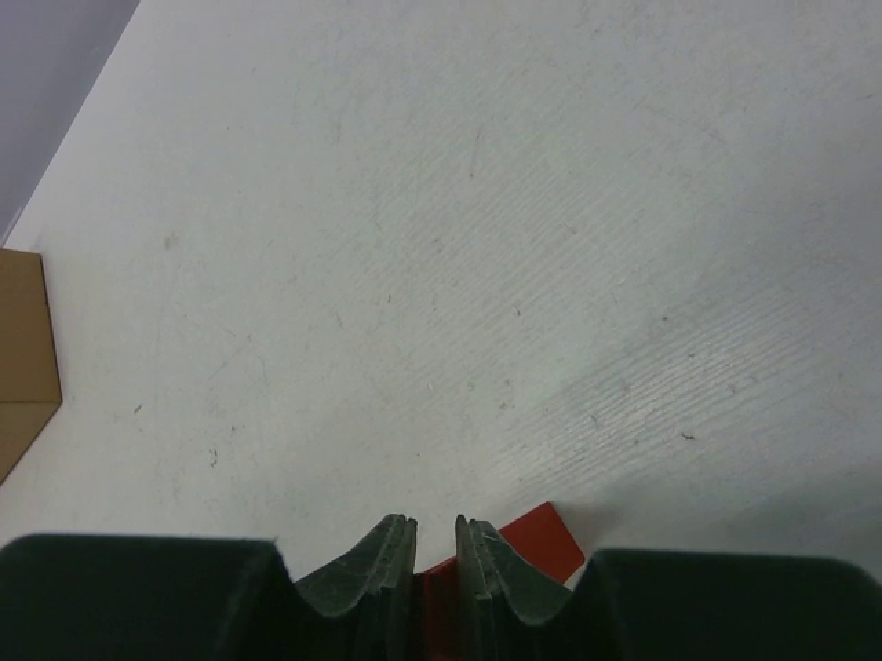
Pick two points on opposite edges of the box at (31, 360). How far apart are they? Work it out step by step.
Physical span ≈ 19.4 cm
Edges: (31, 254), (31, 442)
Apparent span = 442 − 254 = 188 px
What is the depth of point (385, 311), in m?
0.262
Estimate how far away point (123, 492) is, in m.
0.401
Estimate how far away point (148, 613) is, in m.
0.039
